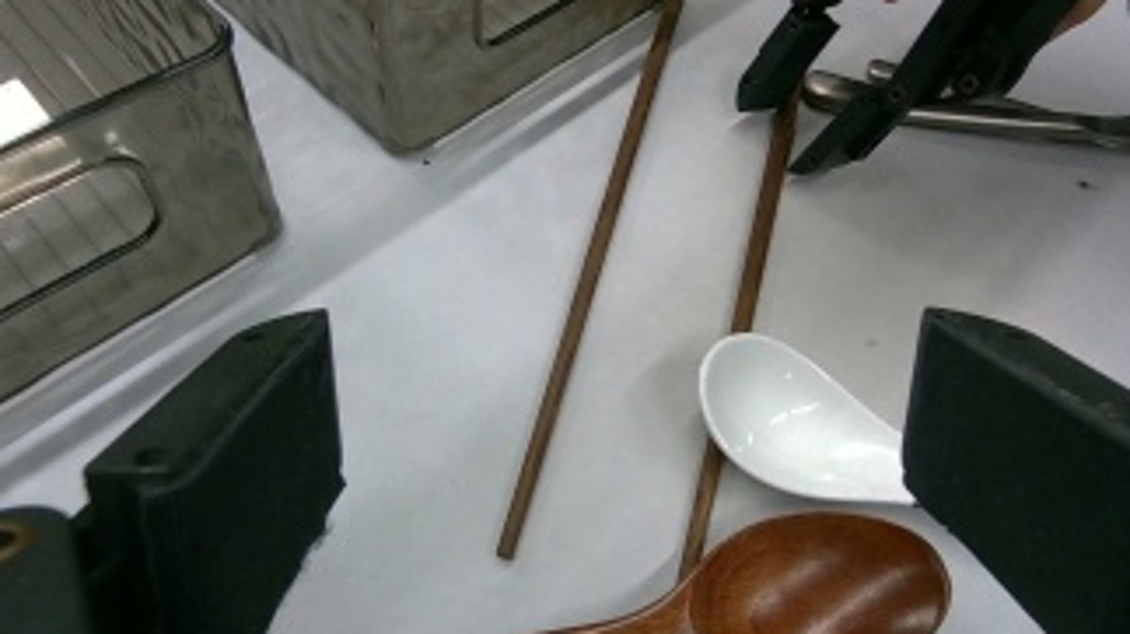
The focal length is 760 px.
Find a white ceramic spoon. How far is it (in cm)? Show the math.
Position in the image: (792, 429)
Edge pixels: (708, 358), (883, 503)
Span in pixels = sqrt((883 - 708)^2 + (503 - 358)^2) = 227 px
Real span ≈ 6.0 cm
Distance from the camera = focal length * real span / span in pixels = 760 * 6.0 / 227 = 20.1 cm
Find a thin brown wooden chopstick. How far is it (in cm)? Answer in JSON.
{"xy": [778, 159], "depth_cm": 28.2}
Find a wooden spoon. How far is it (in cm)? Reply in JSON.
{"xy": [813, 604], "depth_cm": 18.6}
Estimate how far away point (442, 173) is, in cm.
26.6
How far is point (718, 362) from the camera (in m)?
0.209
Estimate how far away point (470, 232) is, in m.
0.253
